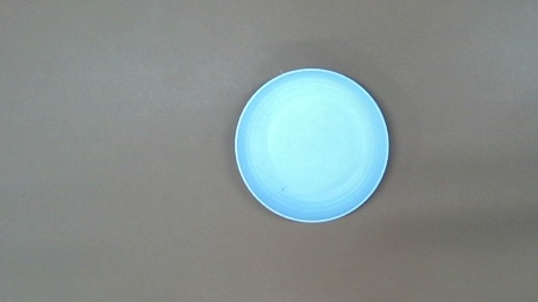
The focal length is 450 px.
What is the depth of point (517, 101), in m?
0.58
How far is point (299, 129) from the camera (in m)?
0.60
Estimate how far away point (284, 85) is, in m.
0.58
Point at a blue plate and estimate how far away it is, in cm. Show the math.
Pixel: (314, 145)
Opposite edges: (234, 145), (389, 145)
Apparent span = 389 − 234 = 155 px
Actual span ≈ 20.1 cm
Distance from the camera = focal length × actual span / apparent span = 450 × 20.1 / 155 = 58.4 cm
